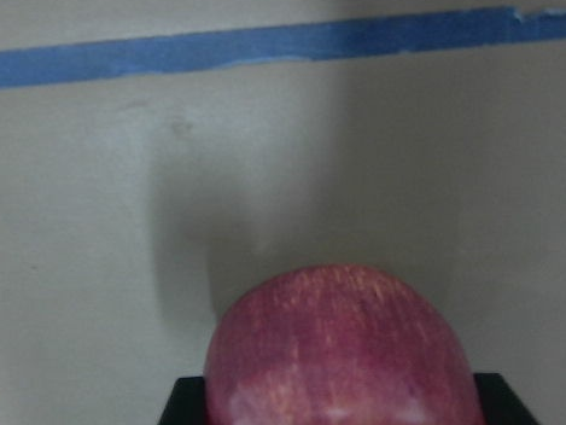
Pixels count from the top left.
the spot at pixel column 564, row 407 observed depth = 18.7 cm
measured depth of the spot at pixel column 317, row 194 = 16.2 cm
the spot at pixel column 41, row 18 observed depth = 14.6 cm
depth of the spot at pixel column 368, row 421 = 12.0 cm
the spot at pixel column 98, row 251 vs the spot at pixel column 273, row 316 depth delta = 3.1 cm
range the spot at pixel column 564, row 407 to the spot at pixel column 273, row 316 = 11.5 cm
